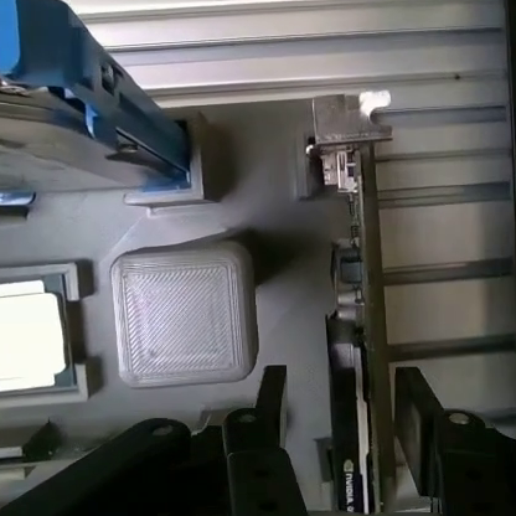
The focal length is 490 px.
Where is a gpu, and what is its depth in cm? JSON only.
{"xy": [364, 298], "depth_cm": 16.3}
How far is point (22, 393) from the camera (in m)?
0.229
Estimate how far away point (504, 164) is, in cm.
24.5
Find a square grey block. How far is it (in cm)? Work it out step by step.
Pixel: (181, 314)
Endpoints: (114, 319), (255, 309)
Size in pixels = sqrt((255 - 114)**2 + (319 - 309)**2) = 141 px
True size ~ 2.9 cm
Distance from the camera = focal length * true size / size in pixels = 490 * 2.9 / 141 = 10.1 cm
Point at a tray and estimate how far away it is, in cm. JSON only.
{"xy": [282, 225], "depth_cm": 24.3}
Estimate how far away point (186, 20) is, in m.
0.240
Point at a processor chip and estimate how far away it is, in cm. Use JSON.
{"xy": [15, 335], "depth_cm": 22.3}
